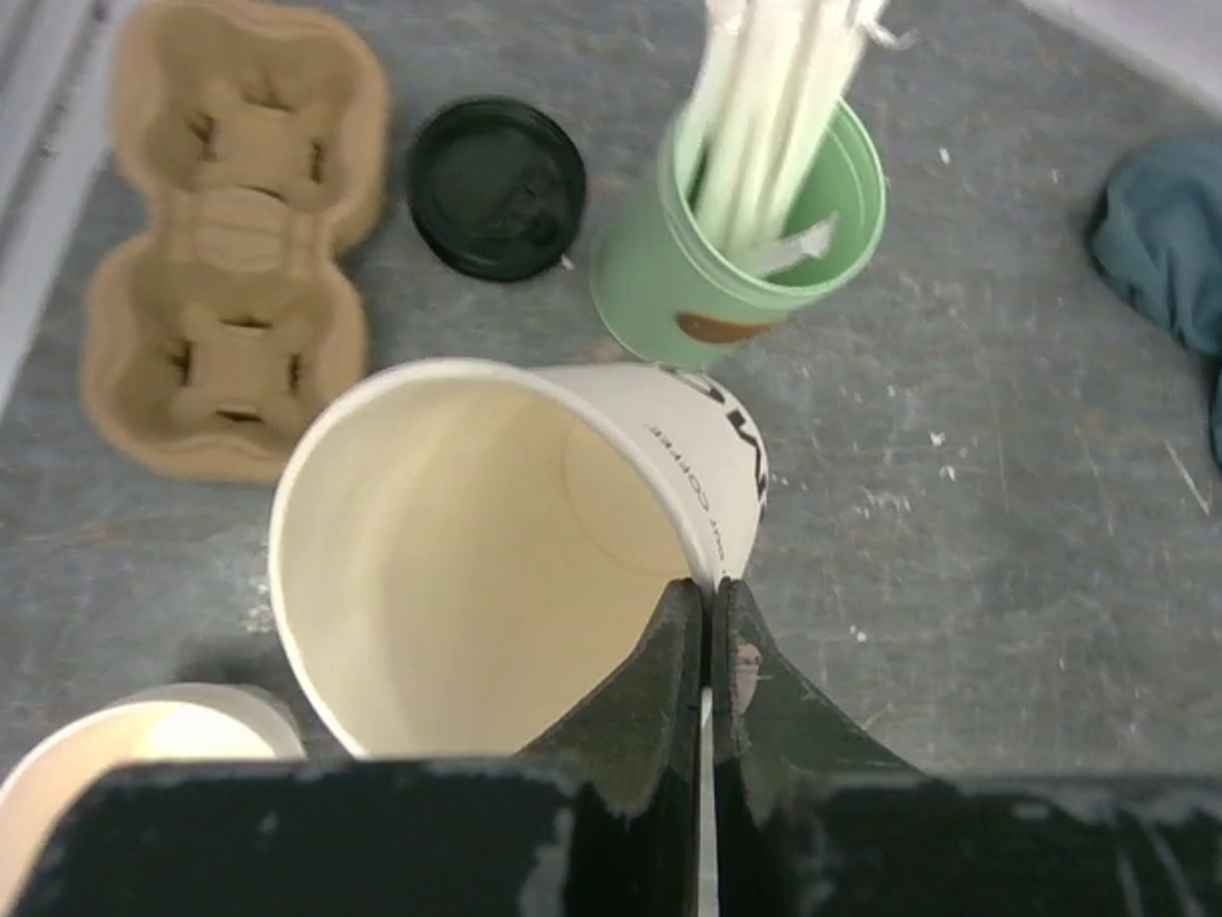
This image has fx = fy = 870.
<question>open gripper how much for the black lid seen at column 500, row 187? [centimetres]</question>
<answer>9.2 cm</answer>
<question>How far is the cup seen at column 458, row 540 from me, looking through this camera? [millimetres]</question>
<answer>185 mm</answer>
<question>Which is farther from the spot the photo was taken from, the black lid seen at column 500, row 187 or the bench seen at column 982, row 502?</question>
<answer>the bench</answer>
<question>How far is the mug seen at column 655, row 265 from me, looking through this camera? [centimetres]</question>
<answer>41.3 cm</answer>
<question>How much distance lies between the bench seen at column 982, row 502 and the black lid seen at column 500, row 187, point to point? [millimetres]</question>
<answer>368 mm</answer>
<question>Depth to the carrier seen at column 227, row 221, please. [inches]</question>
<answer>14.5 in</answer>
